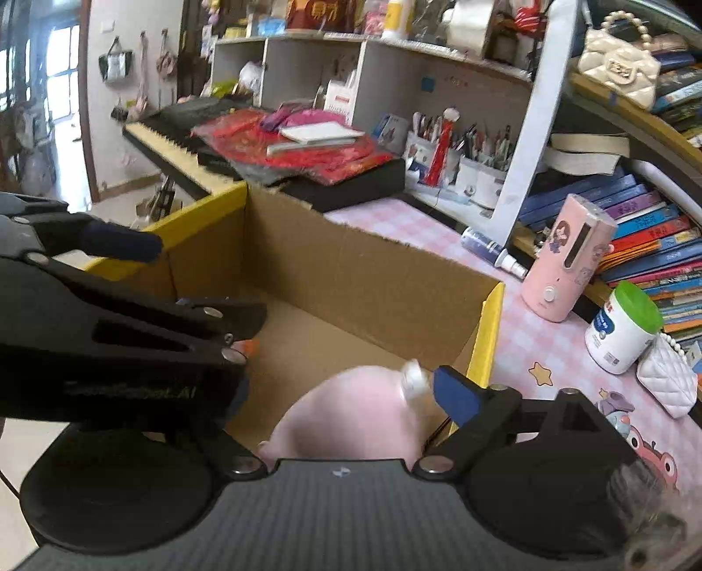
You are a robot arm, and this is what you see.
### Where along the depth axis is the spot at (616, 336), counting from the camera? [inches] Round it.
Depth: 12 in.

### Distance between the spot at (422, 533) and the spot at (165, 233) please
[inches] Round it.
It comes to 10 in.

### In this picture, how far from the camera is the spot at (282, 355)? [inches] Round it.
Roughly 11 in from the viewpoint.

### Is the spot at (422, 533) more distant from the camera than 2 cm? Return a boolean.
true

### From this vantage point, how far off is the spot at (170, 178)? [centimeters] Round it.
Roughly 62 cm from the viewpoint.

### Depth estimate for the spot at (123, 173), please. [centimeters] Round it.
The depth is 195 cm.

